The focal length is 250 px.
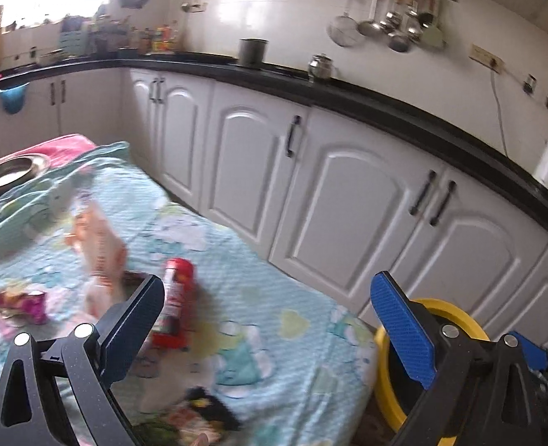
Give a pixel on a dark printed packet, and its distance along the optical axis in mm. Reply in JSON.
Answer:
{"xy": [198, 413], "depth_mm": 142}

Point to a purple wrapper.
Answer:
[20, 305]

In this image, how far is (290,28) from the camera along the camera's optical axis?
3.476 ft

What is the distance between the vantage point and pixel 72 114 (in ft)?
3.205

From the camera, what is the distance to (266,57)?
1.211 metres

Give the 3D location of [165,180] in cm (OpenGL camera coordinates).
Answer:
(-55.9, 21.3, -121.4)

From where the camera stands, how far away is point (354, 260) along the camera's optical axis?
2.477 feet

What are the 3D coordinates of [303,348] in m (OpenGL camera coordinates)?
(0.030, -0.123, -0.228)

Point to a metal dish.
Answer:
(8, 177)

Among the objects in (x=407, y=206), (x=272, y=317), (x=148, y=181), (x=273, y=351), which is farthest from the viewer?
(x=407, y=206)

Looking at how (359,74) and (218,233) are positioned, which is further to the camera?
(359,74)

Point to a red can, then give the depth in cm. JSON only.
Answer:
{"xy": [173, 303], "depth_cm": 20.7}

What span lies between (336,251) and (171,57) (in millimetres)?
1088

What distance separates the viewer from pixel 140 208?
1.074ft

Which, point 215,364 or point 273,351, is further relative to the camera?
point 273,351

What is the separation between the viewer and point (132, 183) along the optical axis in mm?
368

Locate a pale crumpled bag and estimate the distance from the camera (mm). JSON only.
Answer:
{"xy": [99, 251], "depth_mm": 190}

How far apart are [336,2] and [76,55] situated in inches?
67.02

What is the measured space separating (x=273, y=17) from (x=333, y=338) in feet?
4.931

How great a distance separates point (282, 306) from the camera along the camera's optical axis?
266mm

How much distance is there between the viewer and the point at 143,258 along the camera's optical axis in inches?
10.39

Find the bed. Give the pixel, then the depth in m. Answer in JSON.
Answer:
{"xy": [273, 342], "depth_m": 0.227}

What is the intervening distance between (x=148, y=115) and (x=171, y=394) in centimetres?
129.6
